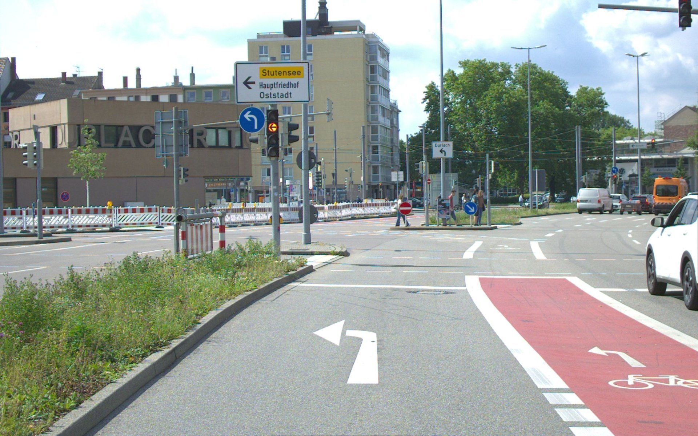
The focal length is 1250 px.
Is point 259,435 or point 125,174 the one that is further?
point 125,174

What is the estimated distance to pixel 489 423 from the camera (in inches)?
328

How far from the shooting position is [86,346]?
10253 millimetres

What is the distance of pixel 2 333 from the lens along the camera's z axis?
34.0ft

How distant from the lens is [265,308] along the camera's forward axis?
16.2 metres

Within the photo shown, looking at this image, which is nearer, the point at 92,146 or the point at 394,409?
the point at 394,409

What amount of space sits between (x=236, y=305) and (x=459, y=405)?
268 inches

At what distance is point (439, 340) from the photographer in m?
13.2

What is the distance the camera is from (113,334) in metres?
10.9

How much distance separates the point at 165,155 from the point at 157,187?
201 cm

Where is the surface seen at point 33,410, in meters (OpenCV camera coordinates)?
(-1.71, 1.07, 6.82)

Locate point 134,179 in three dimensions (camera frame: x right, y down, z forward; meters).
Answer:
(-13.02, -2.10, 76.46)

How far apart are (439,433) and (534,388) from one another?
7.03ft

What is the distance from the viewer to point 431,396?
9457 millimetres

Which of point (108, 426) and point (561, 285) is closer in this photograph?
point (108, 426)

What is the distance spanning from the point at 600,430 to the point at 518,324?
6.60 meters

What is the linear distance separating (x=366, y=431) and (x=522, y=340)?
5386 mm

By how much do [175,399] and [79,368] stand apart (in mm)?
874

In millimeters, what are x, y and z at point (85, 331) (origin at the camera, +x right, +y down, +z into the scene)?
(-2154, 961, 10261)

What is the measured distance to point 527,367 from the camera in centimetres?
1111

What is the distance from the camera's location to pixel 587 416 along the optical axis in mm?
8621

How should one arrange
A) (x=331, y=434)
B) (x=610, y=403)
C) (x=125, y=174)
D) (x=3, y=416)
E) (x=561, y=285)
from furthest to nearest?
(x=125, y=174) > (x=561, y=285) > (x=610, y=403) > (x=331, y=434) > (x=3, y=416)

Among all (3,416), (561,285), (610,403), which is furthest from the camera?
(561,285)
